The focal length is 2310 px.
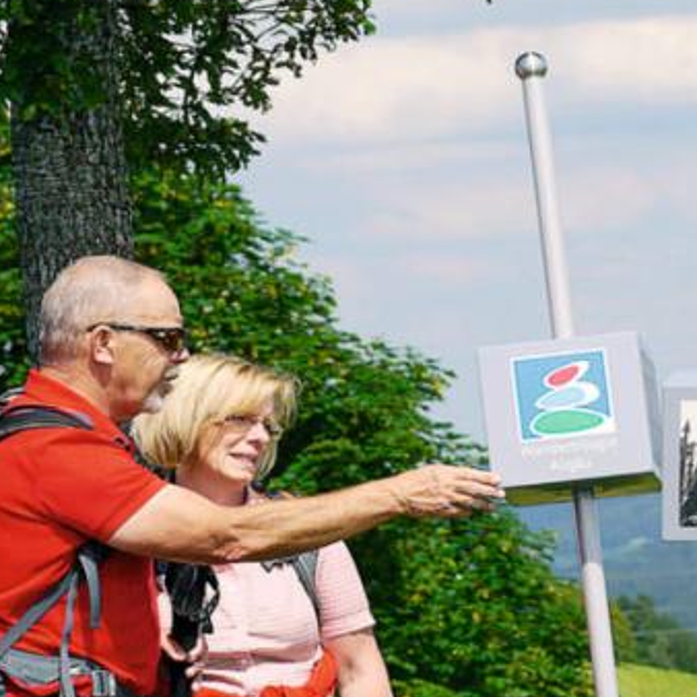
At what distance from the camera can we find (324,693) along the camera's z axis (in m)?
5.42

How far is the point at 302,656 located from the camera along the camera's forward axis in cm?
544

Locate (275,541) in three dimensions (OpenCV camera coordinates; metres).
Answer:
(-0.15, 0.40, 4.84)

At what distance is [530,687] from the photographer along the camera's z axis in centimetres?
2359

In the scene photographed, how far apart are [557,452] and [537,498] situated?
6.5 inches

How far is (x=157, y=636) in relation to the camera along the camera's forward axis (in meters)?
5.00

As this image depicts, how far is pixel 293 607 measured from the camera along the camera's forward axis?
17.9 ft

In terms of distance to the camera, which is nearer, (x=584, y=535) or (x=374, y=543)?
(x=584, y=535)

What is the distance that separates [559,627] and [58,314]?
20508mm

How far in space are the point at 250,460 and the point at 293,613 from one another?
15.4 inches

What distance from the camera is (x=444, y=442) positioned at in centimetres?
2318

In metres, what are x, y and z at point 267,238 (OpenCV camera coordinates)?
(-0.78, -1.05, 22.16)

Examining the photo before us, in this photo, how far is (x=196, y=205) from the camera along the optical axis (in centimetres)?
2175

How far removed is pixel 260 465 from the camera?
17.7 feet

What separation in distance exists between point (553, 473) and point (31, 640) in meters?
1.17

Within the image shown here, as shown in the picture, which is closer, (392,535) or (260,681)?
(260,681)

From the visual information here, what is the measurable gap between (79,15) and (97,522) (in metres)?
3.59

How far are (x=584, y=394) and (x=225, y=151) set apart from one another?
18.6 ft

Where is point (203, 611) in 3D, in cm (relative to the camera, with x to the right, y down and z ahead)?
(-33, 60, 528)

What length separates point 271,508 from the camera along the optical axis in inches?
190

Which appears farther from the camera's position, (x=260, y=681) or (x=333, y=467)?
(x=333, y=467)
